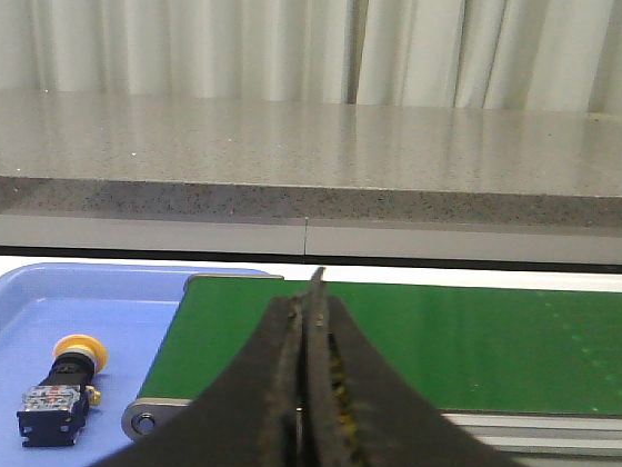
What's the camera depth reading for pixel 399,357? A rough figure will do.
356 millimetres
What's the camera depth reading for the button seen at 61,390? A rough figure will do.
369 millimetres
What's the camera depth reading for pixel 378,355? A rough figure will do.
92 millimetres
